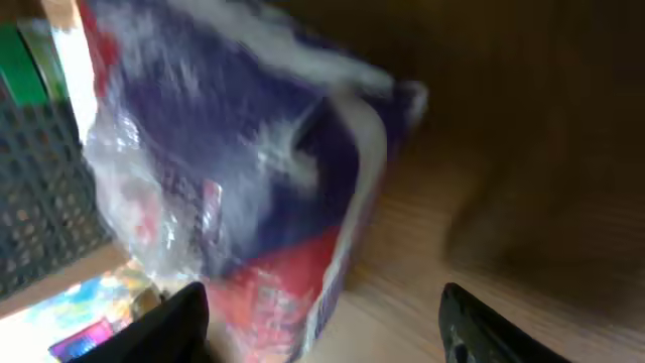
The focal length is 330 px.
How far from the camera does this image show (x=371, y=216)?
128 mm

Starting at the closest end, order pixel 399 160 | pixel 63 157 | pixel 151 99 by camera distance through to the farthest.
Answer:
pixel 151 99 → pixel 399 160 → pixel 63 157

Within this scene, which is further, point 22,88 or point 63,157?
point 63,157

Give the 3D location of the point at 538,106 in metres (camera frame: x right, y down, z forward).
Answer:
(0.050, -0.017, 0.074)

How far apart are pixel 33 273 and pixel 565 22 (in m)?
0.736

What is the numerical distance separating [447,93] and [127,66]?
0.089 m

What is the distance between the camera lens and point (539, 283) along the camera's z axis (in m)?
0.087

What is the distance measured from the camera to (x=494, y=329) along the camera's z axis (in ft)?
0.217

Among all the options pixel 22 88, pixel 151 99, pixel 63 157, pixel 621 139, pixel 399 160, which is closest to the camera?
pixel 621 139

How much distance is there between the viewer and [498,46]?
76 mm

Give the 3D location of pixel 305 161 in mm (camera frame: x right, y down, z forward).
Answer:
(-3, -4, 70)

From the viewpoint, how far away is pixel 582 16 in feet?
0.209

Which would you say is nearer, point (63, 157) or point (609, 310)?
point (609, 310)

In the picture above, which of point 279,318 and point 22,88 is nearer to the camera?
point 279,318

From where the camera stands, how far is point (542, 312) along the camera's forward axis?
0.292ft

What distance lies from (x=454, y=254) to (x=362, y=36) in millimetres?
75

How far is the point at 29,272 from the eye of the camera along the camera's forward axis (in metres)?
0.537

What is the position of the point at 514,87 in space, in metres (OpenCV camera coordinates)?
(0.046, -0.022, 0.076)

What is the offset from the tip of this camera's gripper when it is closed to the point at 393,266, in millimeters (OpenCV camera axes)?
(29, -1, 33)

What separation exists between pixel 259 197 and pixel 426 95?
2.20 inches

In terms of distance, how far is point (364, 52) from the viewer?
0.342 ft

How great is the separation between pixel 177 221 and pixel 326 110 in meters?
0.057

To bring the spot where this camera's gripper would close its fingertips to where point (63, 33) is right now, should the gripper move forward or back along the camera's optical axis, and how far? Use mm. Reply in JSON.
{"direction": "forward", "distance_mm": 135}

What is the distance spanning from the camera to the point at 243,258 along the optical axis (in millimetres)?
84

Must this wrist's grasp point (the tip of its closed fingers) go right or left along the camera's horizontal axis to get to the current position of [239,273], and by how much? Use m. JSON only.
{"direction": "left", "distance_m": 0.022}

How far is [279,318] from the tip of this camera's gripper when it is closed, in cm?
1.3

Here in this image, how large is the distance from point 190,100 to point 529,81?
7.9 centimetres
